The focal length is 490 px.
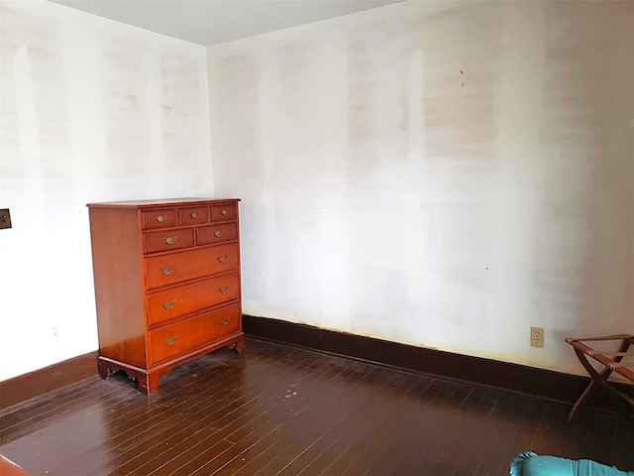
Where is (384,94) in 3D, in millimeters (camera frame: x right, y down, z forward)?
(427, -901, 3104)

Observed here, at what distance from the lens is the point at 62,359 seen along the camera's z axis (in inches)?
118

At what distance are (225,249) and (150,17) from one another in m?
1.57

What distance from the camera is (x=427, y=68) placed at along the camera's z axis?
2.94 m

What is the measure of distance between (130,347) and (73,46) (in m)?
1.85

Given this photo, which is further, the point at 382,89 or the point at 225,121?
the point at 225,121

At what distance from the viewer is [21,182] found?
2.77 meters

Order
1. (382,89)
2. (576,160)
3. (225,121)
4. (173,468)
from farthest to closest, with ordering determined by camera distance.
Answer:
(225,121), (382,89), (576,160), (173,468)

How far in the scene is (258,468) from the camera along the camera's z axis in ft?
7.00

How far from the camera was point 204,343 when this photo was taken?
3.25 meters

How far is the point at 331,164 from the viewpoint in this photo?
3.38 m

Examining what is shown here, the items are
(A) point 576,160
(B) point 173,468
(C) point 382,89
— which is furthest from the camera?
(C) point 382,89

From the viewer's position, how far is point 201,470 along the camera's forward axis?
212 cm

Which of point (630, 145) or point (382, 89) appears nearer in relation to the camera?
point (630, 145)

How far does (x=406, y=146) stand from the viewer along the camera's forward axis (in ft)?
10.0

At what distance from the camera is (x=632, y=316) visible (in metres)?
2.50

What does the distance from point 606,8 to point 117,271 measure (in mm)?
2992

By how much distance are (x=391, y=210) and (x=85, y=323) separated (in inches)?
81.5

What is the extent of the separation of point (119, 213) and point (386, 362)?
1.93 meters

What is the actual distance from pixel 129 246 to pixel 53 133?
0.81 metres

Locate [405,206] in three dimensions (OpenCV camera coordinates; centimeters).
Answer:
(56, -20, 310)

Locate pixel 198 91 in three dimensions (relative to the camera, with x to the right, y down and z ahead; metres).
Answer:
(-0.92, -1.14, 3.84)

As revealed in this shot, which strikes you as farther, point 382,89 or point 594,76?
point 382,89
